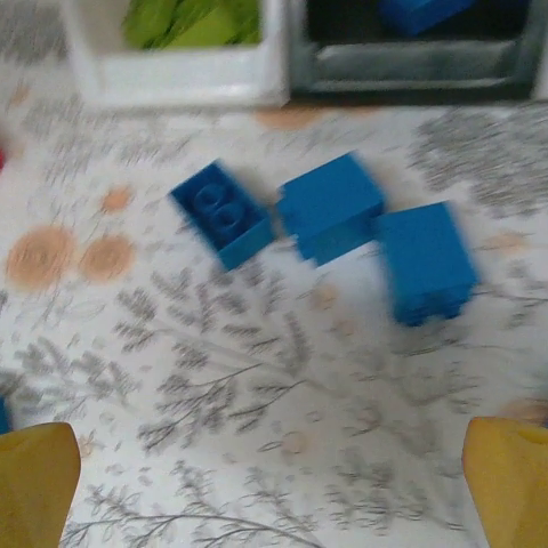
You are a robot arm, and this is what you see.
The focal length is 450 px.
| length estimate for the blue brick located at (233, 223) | 0.052 metres |
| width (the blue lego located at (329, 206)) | 0.046 metres |
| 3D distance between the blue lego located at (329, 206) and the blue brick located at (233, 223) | 0.051 metres |
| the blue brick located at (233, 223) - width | 0.030 metres |
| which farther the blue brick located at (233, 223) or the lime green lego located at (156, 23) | The lime green lego |
